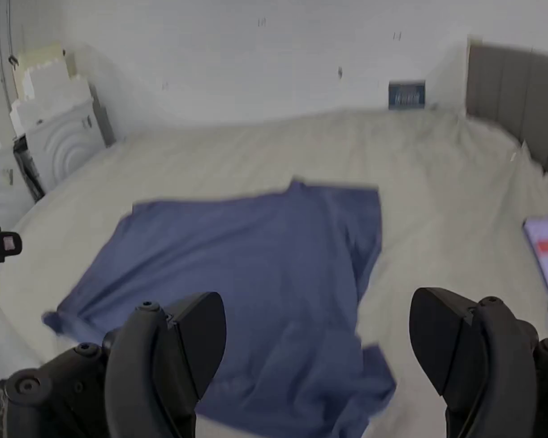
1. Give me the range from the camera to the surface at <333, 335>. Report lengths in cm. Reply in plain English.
The surface at <333, 335> has a depth from the camera of 31.3 centimeters.
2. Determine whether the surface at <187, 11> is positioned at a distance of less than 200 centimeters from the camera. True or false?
True
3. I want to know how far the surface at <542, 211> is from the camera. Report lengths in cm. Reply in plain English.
The image puts the surface at <542, 211> at a depth of 30.7 centimeters.
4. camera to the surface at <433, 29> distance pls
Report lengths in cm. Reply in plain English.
Seen from the camera, the surface at <433, 29> lies at a depth of 71.9 centimeters.
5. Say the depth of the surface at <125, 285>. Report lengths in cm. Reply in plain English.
Looking through the camera, the surface at <125, 285> is about 45.3 centimeters away.
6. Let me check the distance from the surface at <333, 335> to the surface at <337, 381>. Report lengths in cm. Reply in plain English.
From the surface at <333, 335> to the surface at <337, 381> it is 6.5 centimeters.
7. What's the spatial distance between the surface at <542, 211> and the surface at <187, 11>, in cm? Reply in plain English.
The surface at <542, 211> and the surface at <187, 11> sit about 157.4 centimeters from each other.
